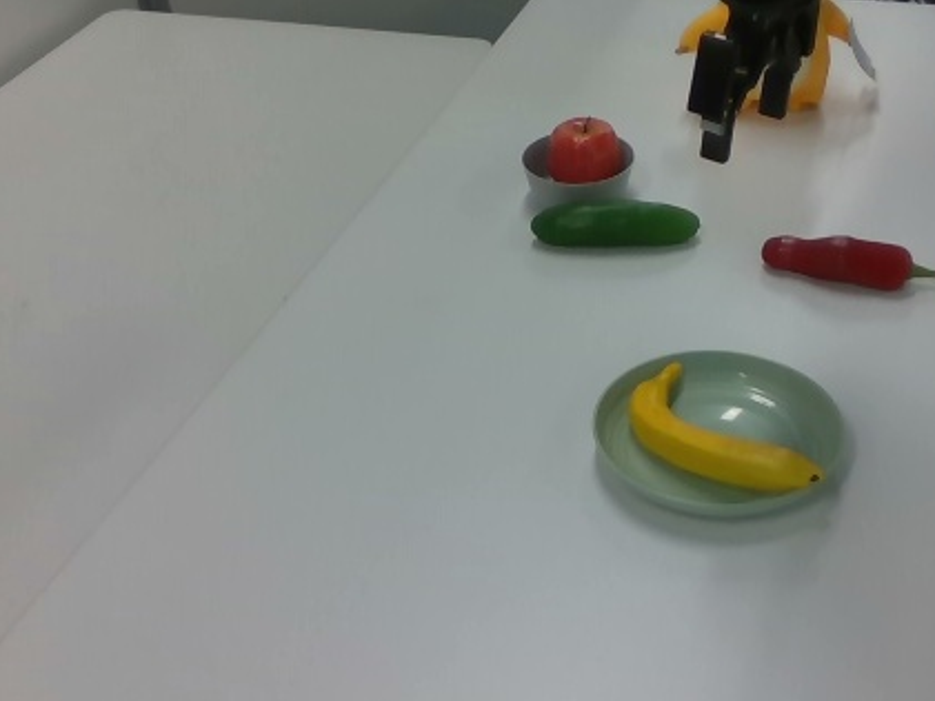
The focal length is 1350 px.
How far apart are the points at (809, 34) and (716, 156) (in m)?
0.133
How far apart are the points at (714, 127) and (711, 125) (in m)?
0.003
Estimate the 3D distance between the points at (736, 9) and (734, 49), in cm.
3.6
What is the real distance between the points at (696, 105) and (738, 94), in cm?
3.3
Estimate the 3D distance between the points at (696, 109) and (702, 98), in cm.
1.0
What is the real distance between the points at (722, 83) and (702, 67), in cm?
1.9
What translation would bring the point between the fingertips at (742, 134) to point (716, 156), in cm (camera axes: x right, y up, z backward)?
-2.8, -2.3, 4.2
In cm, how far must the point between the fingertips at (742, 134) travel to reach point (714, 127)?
6.0
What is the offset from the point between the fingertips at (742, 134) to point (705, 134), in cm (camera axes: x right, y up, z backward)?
-3.7, -0.7, 4.7
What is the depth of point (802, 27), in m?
1.044
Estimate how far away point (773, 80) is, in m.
1.063
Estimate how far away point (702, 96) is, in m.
0.982
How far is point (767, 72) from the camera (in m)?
1.063
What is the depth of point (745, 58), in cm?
98.0
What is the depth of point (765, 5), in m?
0.951
